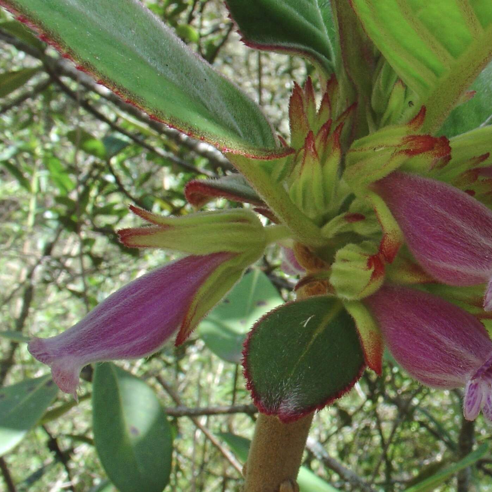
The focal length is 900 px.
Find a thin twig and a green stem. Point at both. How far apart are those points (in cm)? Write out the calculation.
Thin twig: pixel (203, 428), depth ≈ 24.9 cm
Green stem: pixel (278, 201), depth ≈ 13.3 cm
Difference across the image ≈ 6.5 cm
Depth difference = 24.9 − 13.3 = 11.6 cm
Total distance = √(difference across the image² + depth difference²) = √(6.5² + 11.6²) = 13.3 cm
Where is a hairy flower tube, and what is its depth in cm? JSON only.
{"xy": [130, 319], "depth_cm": 14.0}
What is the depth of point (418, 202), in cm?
13.1
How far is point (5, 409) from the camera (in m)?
0.219
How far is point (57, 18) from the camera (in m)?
0.107
